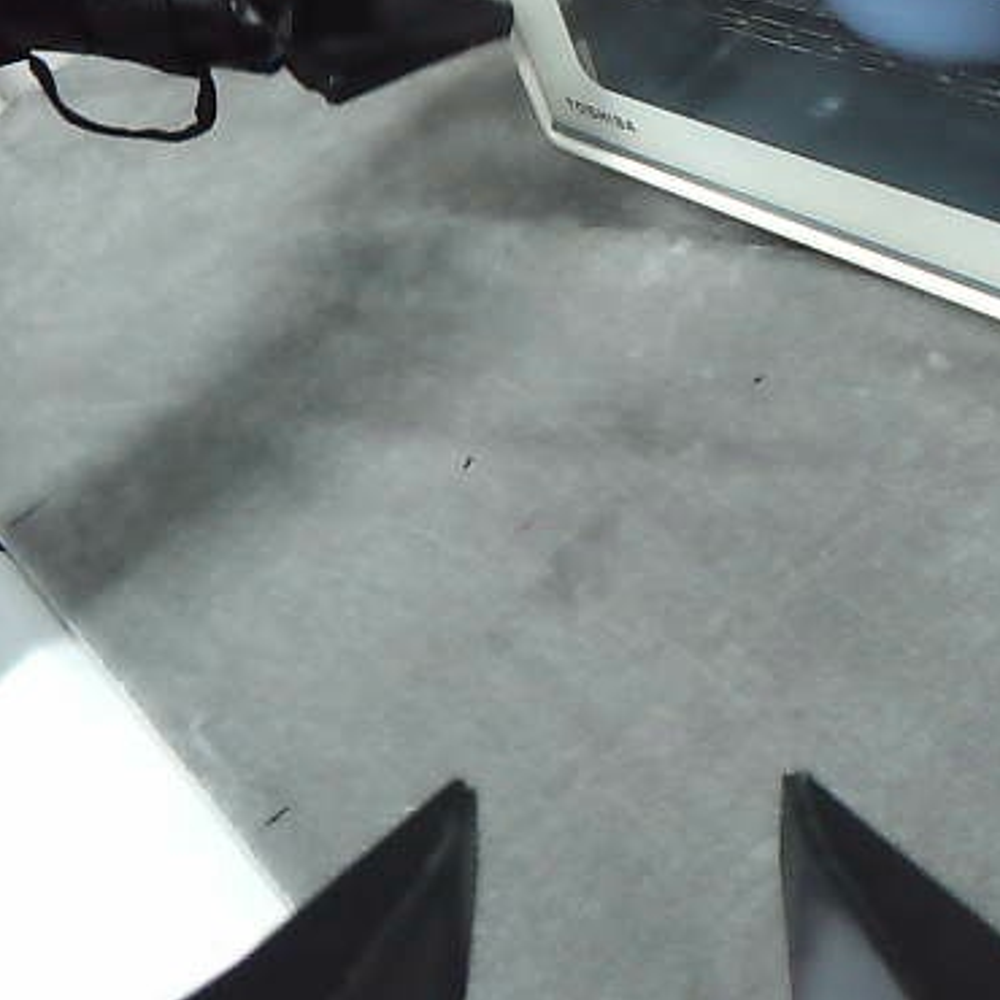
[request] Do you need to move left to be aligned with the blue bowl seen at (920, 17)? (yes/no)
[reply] no
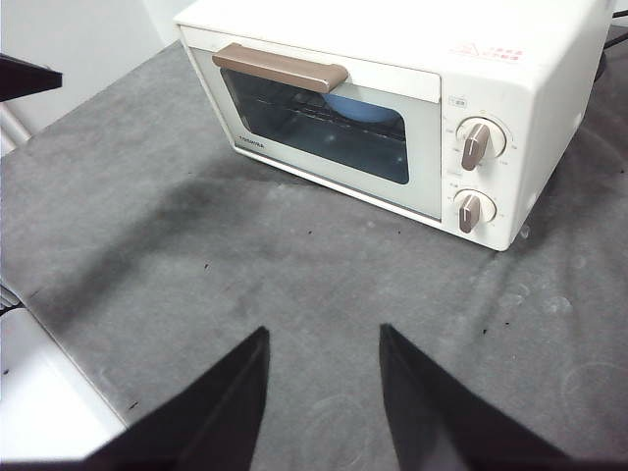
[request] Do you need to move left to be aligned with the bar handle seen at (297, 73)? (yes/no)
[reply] yes
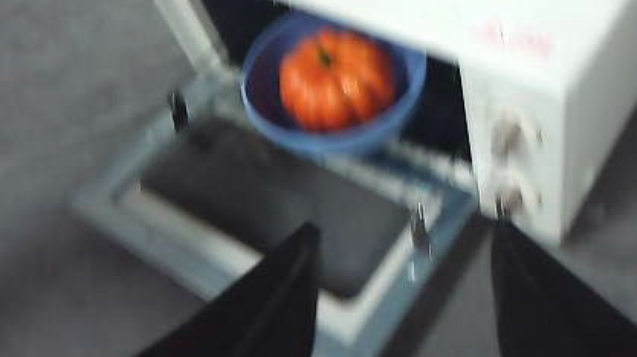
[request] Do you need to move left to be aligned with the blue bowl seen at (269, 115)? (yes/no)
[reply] yes
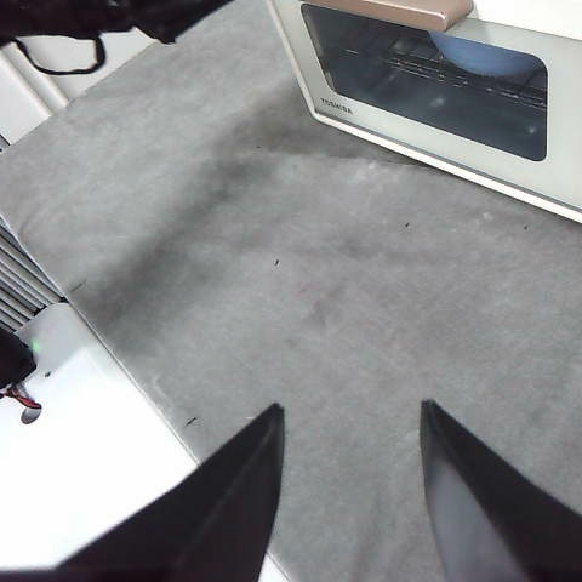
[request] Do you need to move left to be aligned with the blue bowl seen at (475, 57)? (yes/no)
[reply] no
